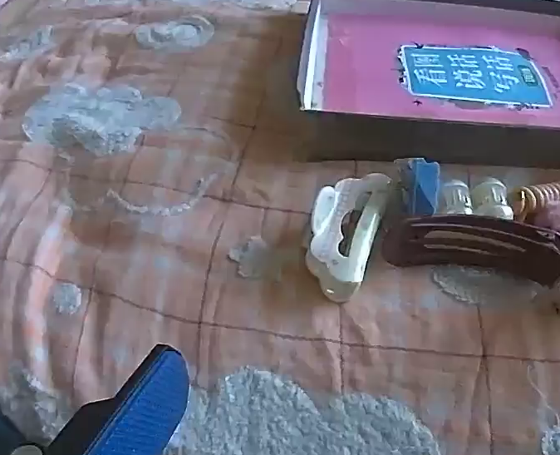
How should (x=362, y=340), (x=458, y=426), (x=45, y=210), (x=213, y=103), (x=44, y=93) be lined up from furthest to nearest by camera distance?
1. (x=44, y=93)
2. (x=213, y=103)
3. (x=45, y=210)
4. (x=362, y=340)
5. (x=458, y=426)

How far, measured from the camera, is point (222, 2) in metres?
0.51

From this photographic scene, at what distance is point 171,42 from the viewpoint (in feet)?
1.48

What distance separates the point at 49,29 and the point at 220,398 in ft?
1.48

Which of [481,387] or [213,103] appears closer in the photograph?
[481,387]

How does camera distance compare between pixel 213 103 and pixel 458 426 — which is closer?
pixel 458 426

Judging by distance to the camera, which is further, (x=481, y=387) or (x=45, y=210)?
(x=45, y=210)

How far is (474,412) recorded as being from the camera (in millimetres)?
235

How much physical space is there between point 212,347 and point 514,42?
39.8 cm

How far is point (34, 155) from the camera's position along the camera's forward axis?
362 mm

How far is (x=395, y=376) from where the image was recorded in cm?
24.9

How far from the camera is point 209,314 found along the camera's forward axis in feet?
0.91

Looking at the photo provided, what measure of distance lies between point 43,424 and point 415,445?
0.20 metres

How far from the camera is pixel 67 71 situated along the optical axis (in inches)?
17.25

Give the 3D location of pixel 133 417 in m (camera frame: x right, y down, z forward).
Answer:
(-0.030, 0.036, 0.093)

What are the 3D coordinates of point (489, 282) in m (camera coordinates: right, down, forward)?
(0.119, 0.032, 0.274)

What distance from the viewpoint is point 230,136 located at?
1.178 ft

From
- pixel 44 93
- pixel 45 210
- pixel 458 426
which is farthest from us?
pixel 44 93

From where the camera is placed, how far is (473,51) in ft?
1.39

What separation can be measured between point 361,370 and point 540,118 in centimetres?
25.1

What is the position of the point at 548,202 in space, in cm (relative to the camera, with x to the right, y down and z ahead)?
(16.4, -1.5, 28.4)

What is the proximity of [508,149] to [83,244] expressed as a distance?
0.29 m

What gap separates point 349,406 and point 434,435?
45mm
